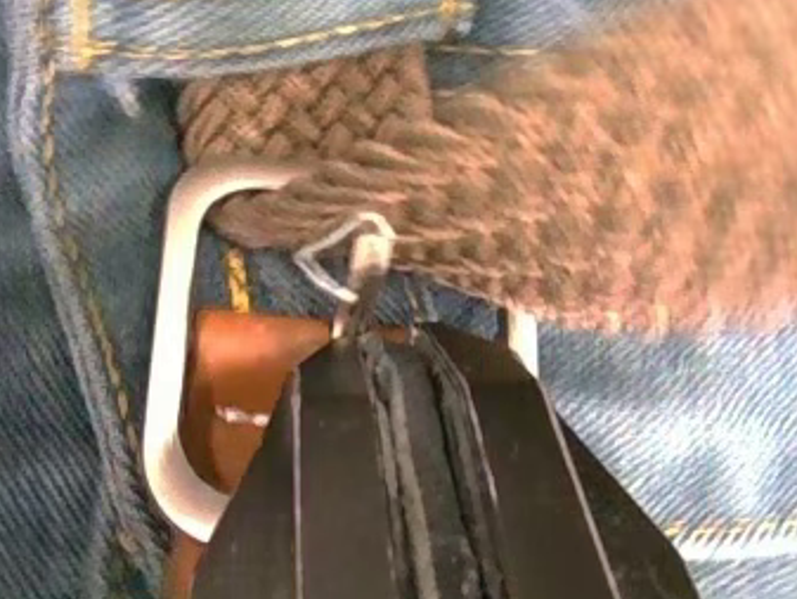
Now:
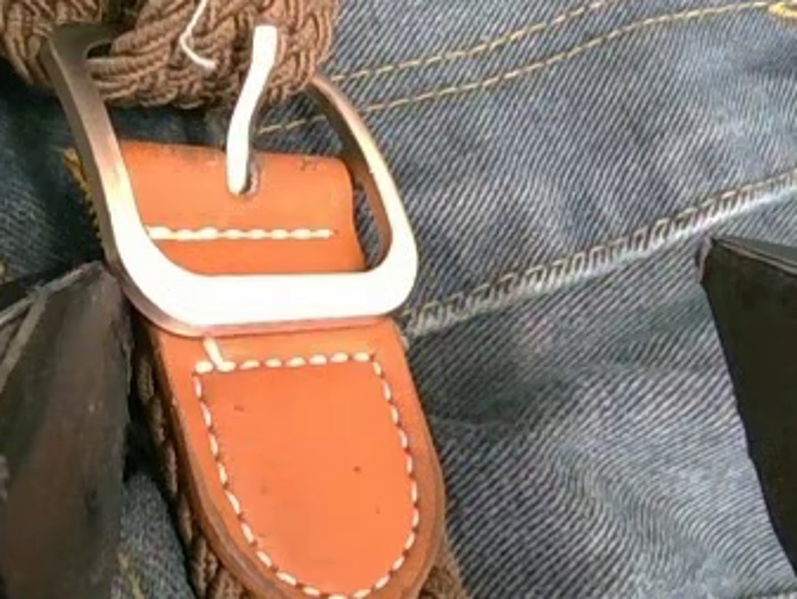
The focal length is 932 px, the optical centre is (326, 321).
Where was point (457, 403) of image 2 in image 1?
out of view
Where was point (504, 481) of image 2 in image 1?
out of view
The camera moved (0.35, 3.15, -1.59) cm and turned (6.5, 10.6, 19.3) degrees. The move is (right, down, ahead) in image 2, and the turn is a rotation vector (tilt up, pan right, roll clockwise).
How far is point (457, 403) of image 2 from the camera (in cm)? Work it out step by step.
Match in image 1: out of view, so can't triangulate
Depth by eye ≈ 12.3 cm
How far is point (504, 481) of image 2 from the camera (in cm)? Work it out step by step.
Match in image 1: out of view, so can't triangulate
Depth by eye ≈ 11.7 cm
